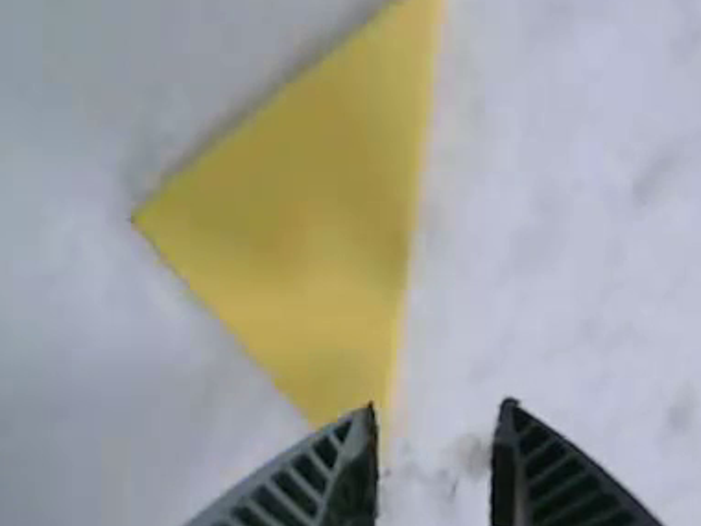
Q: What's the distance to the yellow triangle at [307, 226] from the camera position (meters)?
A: about 0.155 m
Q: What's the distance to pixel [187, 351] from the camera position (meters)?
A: about 0.165 m
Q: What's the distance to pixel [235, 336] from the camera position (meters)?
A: about 0.163 m
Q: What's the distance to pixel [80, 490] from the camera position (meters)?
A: about 0.175 m
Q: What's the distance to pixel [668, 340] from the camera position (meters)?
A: about 0.156 m
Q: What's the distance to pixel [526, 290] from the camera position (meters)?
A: about 0.156 m
